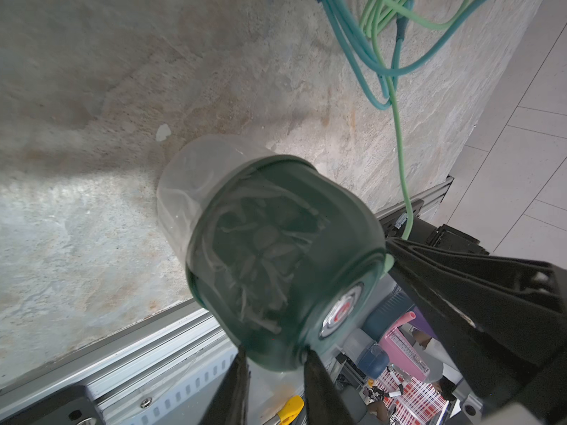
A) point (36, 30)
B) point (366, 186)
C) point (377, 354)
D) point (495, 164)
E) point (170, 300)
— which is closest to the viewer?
point (36, 30)

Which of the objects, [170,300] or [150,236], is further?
[170,300]

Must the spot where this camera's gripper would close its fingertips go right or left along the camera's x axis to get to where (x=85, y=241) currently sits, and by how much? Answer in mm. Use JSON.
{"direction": "left", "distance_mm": 99}

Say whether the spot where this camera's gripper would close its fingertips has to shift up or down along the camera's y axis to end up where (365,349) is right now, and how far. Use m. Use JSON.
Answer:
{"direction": "down", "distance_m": 0.314}

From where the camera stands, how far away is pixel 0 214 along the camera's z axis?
93 mm

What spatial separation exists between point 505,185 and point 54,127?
0.808 meters

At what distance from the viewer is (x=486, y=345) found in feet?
0.371

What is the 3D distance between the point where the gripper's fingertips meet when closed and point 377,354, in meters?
0.703

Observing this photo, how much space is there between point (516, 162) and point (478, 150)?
0.077 m

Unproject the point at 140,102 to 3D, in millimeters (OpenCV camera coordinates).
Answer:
(-66, -47, 110)

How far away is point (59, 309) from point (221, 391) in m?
0.119

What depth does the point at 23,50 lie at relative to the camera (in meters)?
0.080

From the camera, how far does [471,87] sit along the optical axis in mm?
410

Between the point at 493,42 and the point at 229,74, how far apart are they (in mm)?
462

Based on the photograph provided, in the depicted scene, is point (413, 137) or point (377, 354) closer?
point (413, 137)

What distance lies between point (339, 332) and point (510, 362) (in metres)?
0.080

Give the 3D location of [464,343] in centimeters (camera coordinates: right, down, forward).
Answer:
(9.0, 6.1, 11.8)

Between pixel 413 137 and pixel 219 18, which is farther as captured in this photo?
pixel 413 137

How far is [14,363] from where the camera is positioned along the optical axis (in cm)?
12.0

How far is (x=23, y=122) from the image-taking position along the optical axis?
0.286 feet

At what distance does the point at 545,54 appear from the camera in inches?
19.97

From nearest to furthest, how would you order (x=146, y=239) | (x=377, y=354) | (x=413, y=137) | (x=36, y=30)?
(x=36, y=30) → (x=146, y=239) → (x=413, y=137) → (x=377, y=354)

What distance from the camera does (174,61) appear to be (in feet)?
0.366

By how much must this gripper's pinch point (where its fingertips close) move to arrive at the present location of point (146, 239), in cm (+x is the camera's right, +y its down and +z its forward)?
(-8.1, -3.9, 4.8)

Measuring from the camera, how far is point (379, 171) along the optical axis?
32.4cm

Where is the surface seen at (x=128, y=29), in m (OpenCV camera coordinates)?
(-0.062, -0.069, 0.097)

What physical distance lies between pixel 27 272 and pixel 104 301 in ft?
0.140
